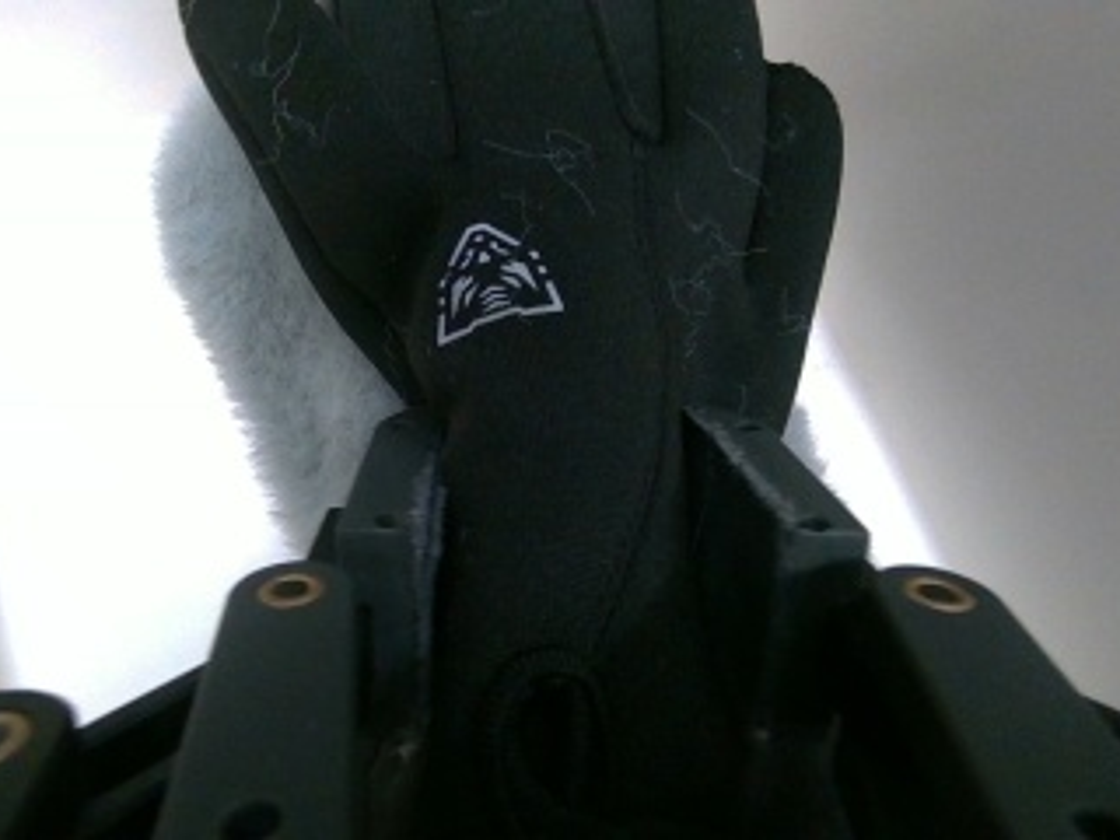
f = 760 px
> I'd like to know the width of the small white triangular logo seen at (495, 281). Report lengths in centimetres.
~1.5 centimetres
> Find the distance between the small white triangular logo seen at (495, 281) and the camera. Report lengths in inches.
~4.1 inches
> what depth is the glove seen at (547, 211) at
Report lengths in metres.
~0.109 metres
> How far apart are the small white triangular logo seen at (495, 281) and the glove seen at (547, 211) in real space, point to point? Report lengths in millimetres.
~14 millimetres
